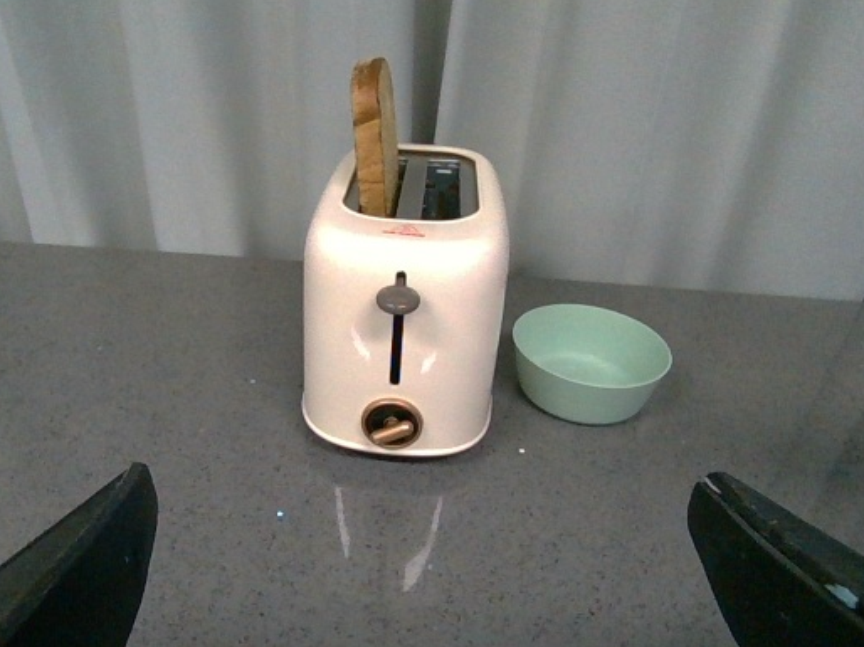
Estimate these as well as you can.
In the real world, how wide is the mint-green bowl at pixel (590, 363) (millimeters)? Just about 113 millimeters.
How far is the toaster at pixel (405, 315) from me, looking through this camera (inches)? I'd say 15.2 inches.
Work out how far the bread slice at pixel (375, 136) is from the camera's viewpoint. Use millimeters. The depth is 415 millimeters.
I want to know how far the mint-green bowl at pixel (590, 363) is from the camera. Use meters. Roughly 0.573 meters.
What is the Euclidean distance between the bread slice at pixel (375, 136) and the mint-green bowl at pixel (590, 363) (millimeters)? 284 millimeters
